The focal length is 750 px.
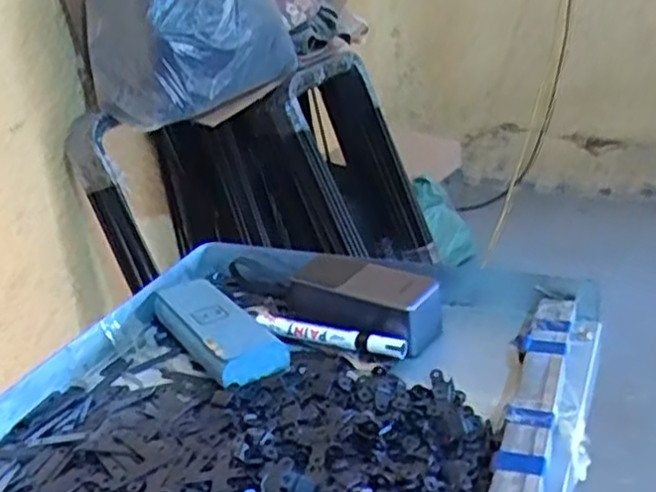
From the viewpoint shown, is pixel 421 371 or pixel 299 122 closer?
pixel 421 371

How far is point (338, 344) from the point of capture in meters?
0.626

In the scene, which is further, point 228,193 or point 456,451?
point 228,193

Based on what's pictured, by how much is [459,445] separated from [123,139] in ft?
4.239

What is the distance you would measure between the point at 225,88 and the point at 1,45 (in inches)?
16.35

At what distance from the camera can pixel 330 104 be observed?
1.855 meters

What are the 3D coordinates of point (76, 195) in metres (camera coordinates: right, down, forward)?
(-0.519, -0.104, 1.552)

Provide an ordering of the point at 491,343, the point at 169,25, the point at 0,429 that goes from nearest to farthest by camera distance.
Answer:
the point at 0,429 < the point at 491,343 < the point at 169,25

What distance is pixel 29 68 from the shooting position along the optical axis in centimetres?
142.5

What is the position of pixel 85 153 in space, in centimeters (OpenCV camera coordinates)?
(-46.6, -17.9, 144.0)

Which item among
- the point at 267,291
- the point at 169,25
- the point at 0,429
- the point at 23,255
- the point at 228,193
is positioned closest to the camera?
the point at 0,429

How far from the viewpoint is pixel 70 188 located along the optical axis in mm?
1544

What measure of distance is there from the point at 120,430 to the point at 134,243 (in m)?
0.993

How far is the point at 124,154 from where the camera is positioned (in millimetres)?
1633

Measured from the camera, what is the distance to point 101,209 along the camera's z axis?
4.859 ft

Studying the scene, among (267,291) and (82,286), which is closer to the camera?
(267,291)

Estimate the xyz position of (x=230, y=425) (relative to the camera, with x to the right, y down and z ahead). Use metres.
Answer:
(-0.071, 0.130, 0.549)

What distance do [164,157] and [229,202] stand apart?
203mm

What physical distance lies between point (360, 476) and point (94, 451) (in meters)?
0.188

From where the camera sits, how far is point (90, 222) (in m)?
1.585

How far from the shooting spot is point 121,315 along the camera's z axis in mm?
675

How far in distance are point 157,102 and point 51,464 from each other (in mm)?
938

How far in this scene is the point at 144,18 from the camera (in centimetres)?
128.9
